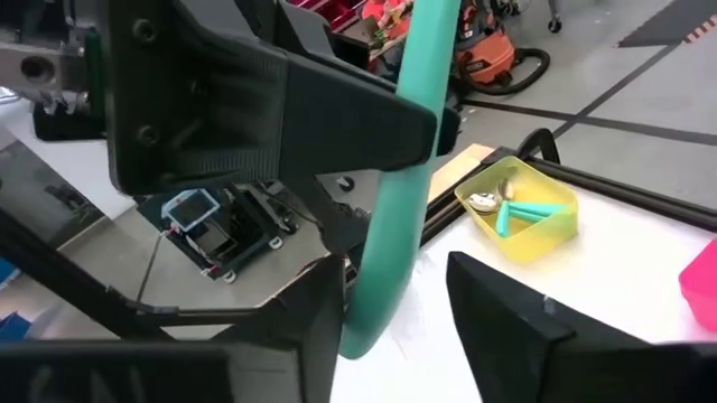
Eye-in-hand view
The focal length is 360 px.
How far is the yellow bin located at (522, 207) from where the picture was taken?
587 mm, roughly.
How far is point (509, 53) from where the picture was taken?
2990 mm, roughly.
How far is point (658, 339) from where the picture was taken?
392 mm, roughly.
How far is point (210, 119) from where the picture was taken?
102 mm, roughly.
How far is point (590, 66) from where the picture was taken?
2555 mm, roughly.
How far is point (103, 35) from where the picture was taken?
86 mm, roughly.
